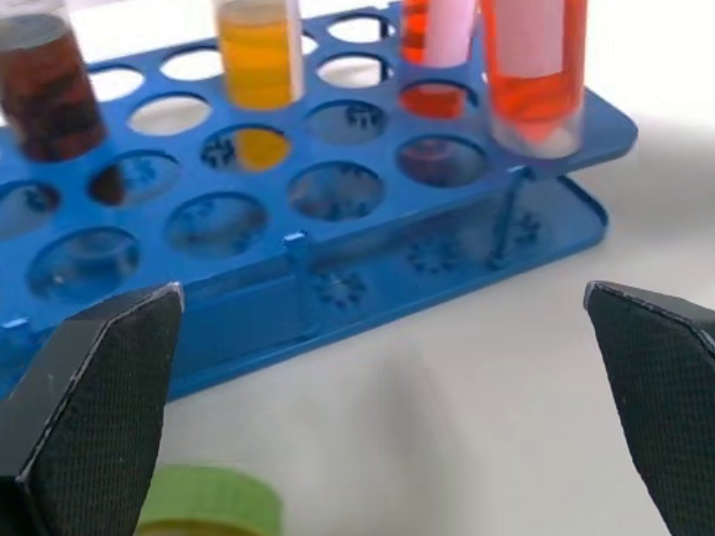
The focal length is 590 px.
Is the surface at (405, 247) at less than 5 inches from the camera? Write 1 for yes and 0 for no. 0
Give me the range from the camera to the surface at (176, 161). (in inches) About 7.3 inches.
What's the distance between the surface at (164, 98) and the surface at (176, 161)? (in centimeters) Approximately 4.2 centimeters.
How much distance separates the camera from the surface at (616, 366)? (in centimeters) Roughly 9.5 centimeters.
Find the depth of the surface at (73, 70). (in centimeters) It's about 17.3 centimeters away.
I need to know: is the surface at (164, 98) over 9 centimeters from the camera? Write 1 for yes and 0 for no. 1
